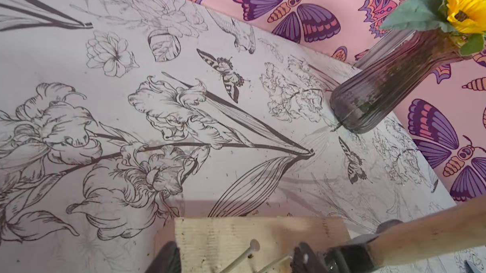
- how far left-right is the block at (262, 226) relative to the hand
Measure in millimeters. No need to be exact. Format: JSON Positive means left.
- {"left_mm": -21}
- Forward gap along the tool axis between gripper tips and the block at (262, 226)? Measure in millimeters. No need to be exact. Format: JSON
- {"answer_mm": 103}
